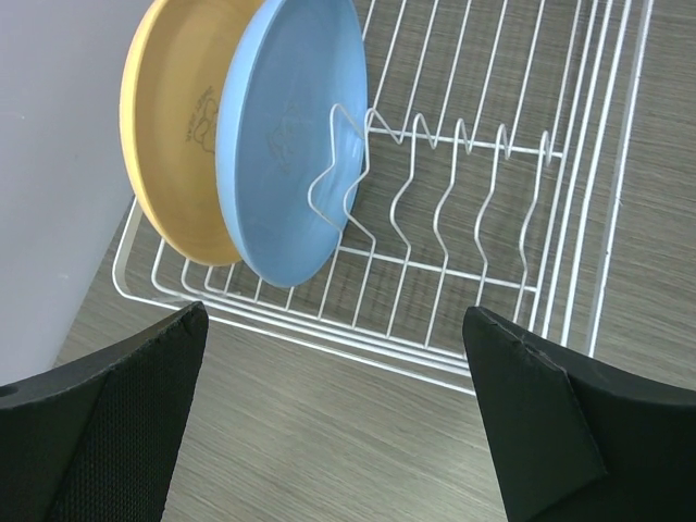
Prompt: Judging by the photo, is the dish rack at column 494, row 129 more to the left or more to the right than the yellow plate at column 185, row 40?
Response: right

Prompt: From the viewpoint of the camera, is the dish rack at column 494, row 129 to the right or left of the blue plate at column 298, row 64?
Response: right

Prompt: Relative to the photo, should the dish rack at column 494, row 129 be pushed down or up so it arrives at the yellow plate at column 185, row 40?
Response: up

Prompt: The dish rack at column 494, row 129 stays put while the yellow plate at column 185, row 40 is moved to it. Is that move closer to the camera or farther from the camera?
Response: farther

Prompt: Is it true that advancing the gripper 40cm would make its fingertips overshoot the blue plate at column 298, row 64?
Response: yes

